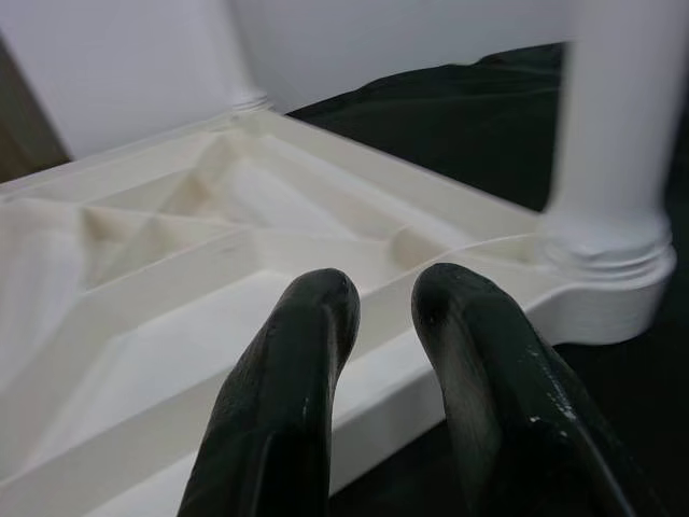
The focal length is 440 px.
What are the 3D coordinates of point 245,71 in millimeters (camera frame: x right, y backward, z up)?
(-130, -568, 241)

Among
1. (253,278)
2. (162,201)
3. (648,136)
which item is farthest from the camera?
(162,201)

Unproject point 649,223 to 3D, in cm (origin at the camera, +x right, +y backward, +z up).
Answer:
(12.9, -18.6, 1.5)

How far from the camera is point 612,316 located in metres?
0.192

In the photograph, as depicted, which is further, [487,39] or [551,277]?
[487,39]

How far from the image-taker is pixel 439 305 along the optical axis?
85mm

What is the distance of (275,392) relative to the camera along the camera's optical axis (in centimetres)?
6.0

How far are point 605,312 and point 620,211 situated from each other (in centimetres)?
4.4

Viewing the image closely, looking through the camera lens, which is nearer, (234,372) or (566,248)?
(234,372)

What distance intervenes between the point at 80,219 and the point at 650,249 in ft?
1.306

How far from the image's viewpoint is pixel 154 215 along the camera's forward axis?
33.1 cm

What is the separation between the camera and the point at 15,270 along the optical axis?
0.336 m

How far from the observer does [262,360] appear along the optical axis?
2.55 inches

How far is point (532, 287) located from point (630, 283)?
0.129 ft

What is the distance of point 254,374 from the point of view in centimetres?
6.3

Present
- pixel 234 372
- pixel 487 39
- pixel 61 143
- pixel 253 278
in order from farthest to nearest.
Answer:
pixel 487 39 → pixel 61 143 → pixel 253 278 → pixel 234 372

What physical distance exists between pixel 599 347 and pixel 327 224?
0.195m

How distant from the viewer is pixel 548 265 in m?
0.197

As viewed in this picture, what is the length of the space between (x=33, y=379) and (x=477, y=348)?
0.228m

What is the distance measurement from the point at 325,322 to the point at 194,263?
0.231 m

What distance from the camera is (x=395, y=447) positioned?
0.171 m

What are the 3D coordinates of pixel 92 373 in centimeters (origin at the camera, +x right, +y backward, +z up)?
(-14.0, -24.2, -6.3)
